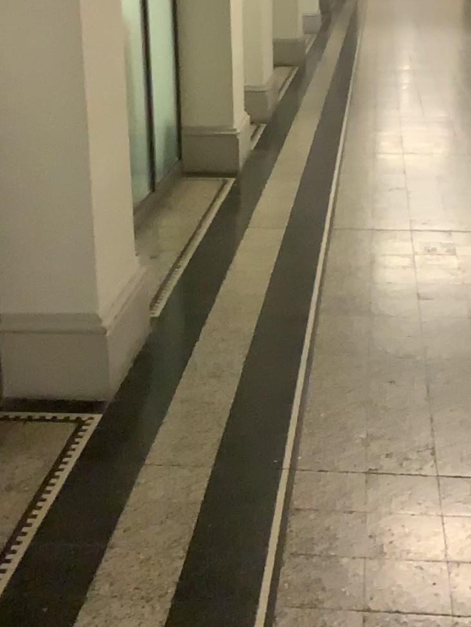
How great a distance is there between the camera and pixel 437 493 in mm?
2842

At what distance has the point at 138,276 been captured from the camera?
14.8 ft

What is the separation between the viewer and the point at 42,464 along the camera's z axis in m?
3.06

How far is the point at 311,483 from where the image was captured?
9.55 ft

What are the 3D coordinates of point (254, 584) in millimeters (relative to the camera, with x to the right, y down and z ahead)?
(46, 631, 2492)

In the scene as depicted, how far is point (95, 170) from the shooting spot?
324 cm

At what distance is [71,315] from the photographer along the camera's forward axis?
3402 mm

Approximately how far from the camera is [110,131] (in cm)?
330

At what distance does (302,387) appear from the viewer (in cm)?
349

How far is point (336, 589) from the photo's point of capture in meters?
2.47

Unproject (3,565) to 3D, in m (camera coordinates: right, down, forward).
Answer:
(-0.54, 0.58, 2.51)

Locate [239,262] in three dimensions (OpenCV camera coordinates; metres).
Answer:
(0.02, -0.24, 4.76)
